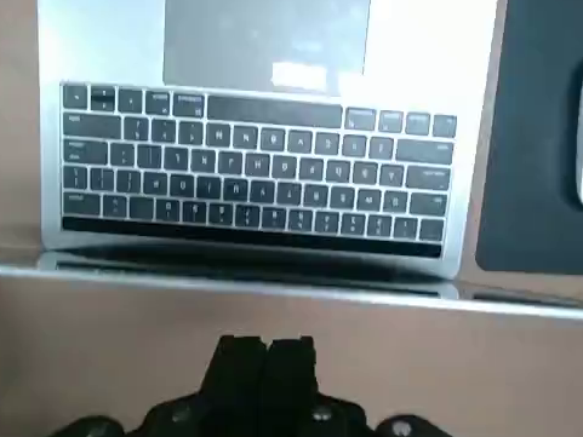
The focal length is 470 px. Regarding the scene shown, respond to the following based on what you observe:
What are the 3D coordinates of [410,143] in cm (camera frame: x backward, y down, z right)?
(-32.9, -5.3, 8.4)

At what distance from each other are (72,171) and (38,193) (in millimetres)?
33

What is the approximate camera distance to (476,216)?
0.343 meters

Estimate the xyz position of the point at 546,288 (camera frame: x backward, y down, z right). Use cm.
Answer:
(-35.3, 5.4, 19.3)

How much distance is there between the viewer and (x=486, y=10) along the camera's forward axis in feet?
1.025

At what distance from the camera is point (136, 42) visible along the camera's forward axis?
1.040ft

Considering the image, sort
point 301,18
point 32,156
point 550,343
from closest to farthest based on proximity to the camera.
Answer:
point 301,18 < point 32,156 < point 550,343

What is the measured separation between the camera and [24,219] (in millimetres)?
344

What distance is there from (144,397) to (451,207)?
0.277 meters

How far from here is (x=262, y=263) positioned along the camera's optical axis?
1.135ft

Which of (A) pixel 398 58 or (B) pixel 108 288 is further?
(B) pixel 108 288

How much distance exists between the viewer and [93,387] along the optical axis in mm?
368

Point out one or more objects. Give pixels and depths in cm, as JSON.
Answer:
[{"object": "keyboard", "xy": [268, 165], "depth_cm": 33.2}]

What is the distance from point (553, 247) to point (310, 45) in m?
0.231

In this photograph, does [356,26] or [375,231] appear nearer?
[356,26]

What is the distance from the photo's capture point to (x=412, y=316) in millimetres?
356

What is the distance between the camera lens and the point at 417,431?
9.7cm

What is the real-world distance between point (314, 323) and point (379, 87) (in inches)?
7.07
